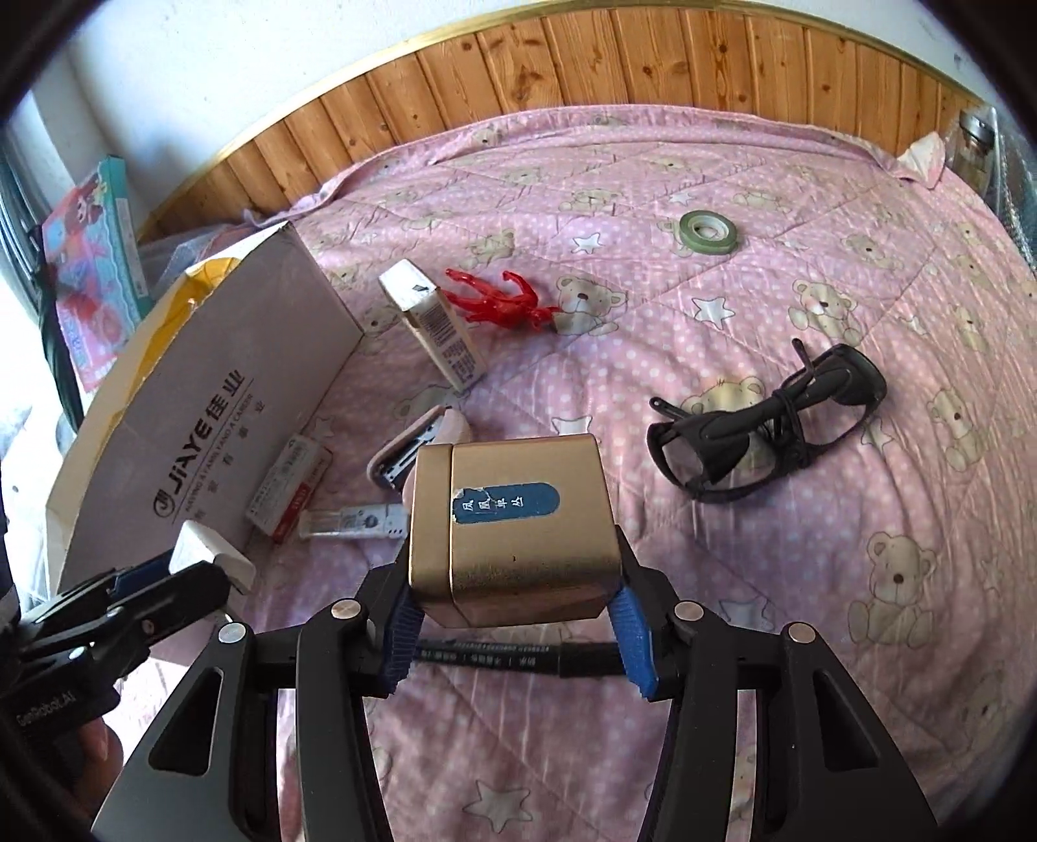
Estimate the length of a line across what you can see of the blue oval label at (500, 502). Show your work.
Real size ≈ 2.7 cm
Endpoints: (451, 507), (559, 498)
Size in the image = sqrt((559 - 451)^2 + (507 - 498)^2) = 108 px
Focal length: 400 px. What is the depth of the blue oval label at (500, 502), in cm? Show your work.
Distance from the camera = focal length * real size / size in the image = 400 * 2.7 / 108 = 10.0 cm
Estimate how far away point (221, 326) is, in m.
0.192
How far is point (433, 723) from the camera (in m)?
0.143
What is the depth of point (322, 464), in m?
0.239
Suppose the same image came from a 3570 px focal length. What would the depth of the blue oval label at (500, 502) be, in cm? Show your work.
Distance from the camera = focal length * real size / size in the image = 3570 * 2.7 / 108 = 89.2 cm
